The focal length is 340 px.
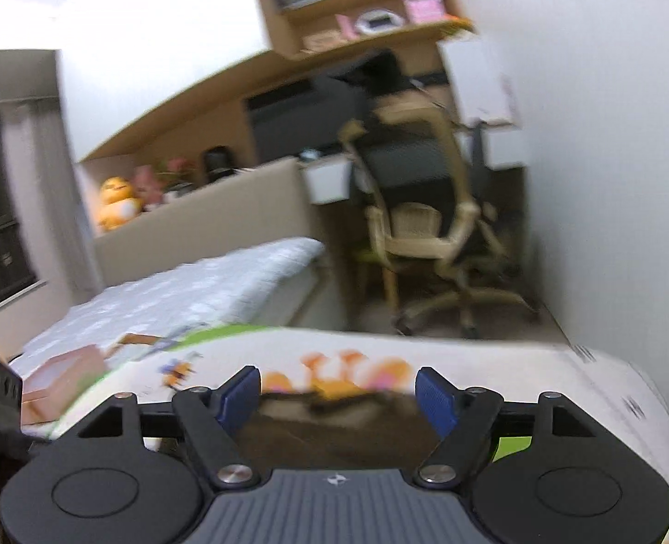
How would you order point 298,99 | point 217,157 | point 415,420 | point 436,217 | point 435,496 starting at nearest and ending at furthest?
1. point 435,496
2. point 415,420
3. point 436,217
4. point 298,99
5. point 217,157

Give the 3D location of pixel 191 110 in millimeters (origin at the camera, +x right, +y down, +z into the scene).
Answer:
(-799, -916, 1684)

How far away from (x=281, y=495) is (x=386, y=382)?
0.307 m

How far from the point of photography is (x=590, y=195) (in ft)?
2.282

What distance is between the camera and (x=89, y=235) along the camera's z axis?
7.141 ft

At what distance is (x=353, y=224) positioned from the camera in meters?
1.607

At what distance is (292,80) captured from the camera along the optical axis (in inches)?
64.89

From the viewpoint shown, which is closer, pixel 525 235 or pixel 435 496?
pixel 435 496

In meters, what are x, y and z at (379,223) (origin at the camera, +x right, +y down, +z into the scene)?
(0.165, -0.180, 1.267)

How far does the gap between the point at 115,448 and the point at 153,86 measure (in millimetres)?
1882

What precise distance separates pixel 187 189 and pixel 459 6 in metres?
1.672

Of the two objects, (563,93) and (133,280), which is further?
(133,280)

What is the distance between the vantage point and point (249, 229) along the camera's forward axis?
4.696ft

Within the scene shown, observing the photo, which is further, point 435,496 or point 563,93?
point 563,93

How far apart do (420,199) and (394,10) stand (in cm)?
113.3

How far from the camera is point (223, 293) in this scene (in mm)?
883

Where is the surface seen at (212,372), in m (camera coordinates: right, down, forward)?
(-0.170, 0.138, 0.447)

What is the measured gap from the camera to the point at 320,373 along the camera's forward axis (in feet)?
1.261

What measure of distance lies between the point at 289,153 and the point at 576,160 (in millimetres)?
1294

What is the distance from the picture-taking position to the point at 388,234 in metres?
1.248

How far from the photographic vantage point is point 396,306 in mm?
1595

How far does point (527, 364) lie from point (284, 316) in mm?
807

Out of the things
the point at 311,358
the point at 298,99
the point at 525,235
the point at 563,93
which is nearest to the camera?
the point at 311,358
